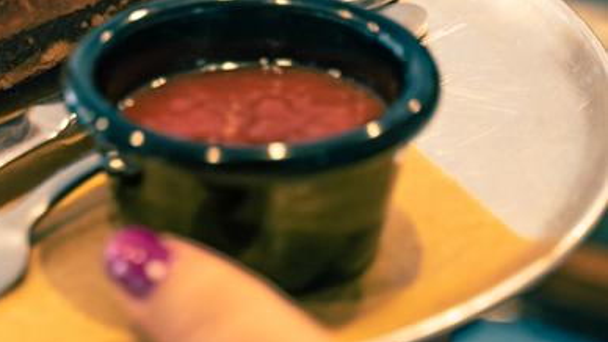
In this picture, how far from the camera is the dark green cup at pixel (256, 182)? 324 mm
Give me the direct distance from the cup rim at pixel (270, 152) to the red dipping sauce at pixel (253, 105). 28 mm
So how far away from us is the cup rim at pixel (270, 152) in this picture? 321 mm
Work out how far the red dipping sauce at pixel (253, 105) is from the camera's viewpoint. 347 mm
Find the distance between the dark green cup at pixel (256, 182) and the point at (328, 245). 22 mm
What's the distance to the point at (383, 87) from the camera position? 349 mm
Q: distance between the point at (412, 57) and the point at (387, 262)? 39 mm
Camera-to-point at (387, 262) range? 350 mm
